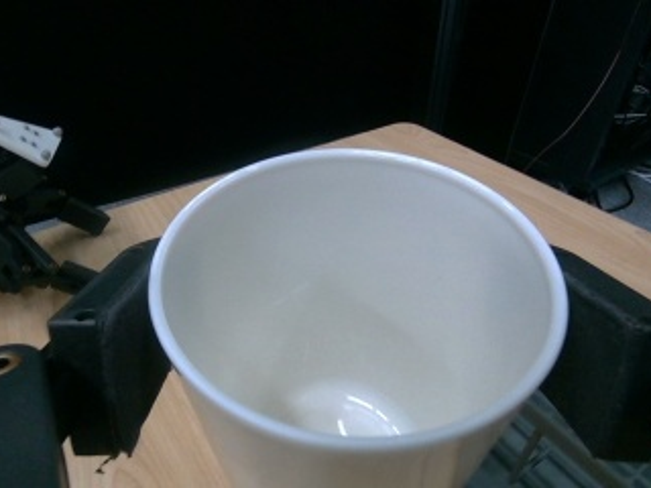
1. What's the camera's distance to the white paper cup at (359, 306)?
Roughly 0.131 metres.
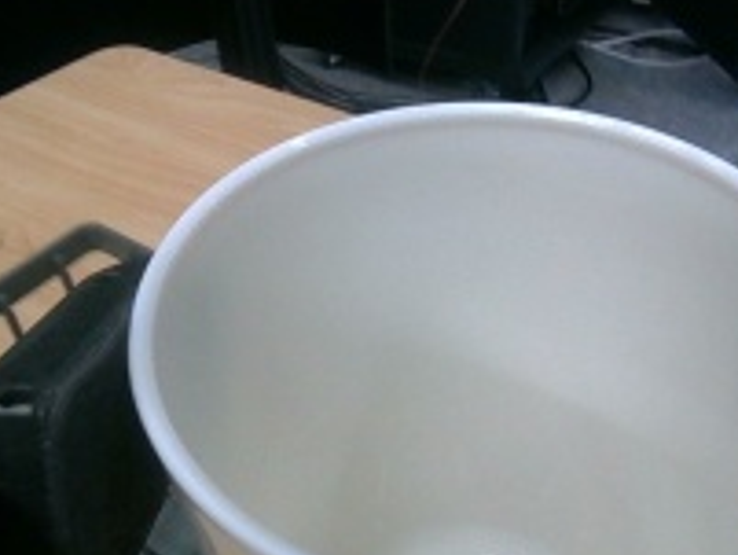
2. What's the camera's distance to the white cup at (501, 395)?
Roughly 0.131 metres.
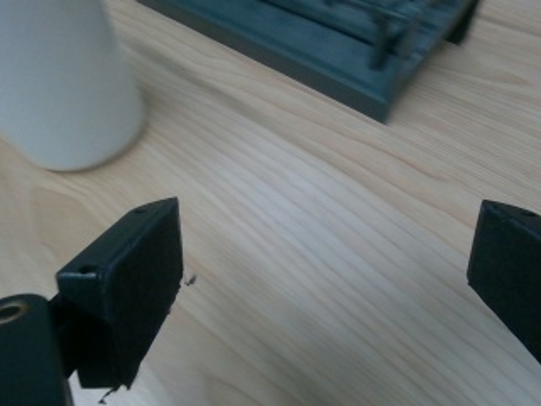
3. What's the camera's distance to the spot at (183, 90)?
Roughly 0.222 metres.
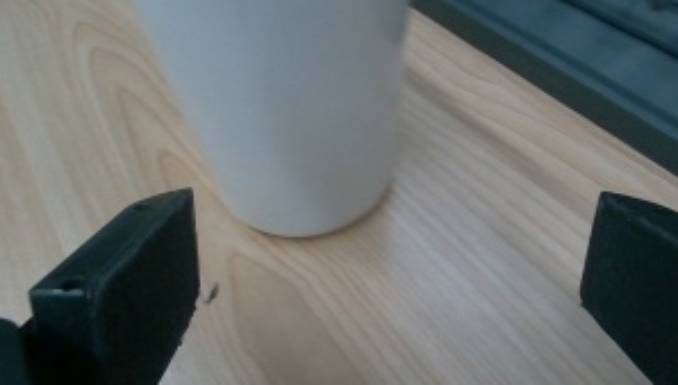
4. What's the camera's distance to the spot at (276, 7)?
Roughly 0.098 metres.
